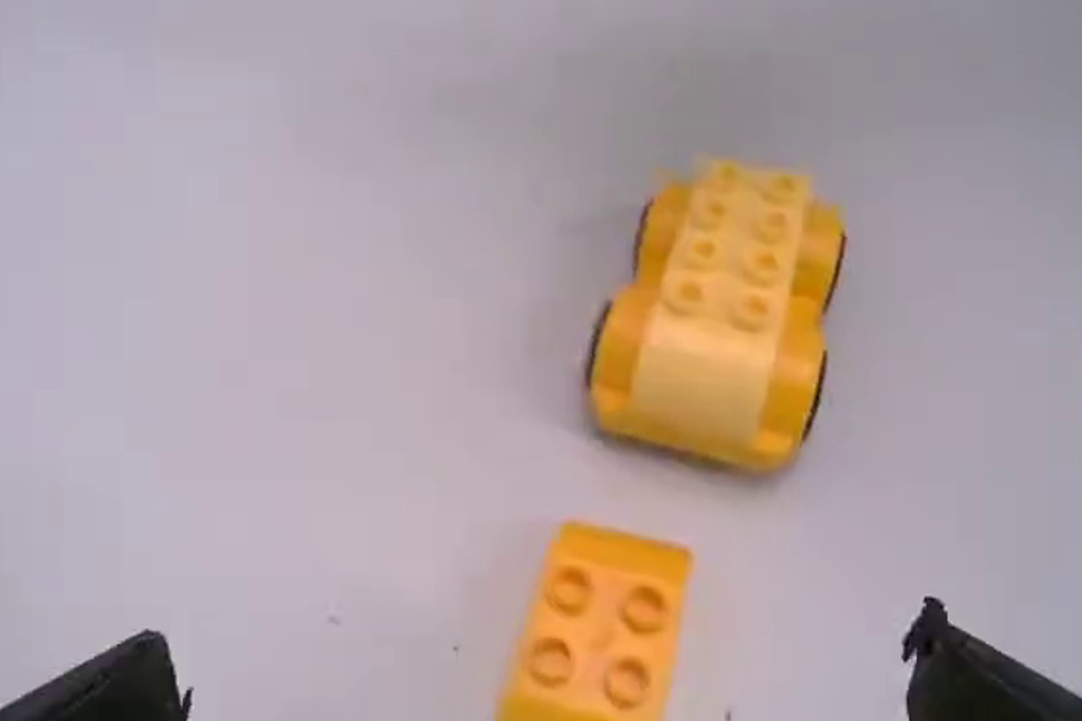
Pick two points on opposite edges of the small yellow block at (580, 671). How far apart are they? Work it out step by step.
Real size ~ 3.1 cm
Edges: (515, 657), (667, 690)
Apparent size = sqrt((667 - 515)**2 + (690 - 657)**2) = 156 px
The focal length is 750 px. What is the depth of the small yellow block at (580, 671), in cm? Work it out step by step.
Distance = focal length * real size / apparent size = 750 * 3.1 / 156 = 14.9 cm
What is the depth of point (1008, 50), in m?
0.32
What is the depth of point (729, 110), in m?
0.30
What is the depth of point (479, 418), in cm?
21.6
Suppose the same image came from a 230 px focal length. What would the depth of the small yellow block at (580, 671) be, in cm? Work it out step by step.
Distance = focal length * real size / apparent size = 230 * 3.1 / 156 = 4.6 cm
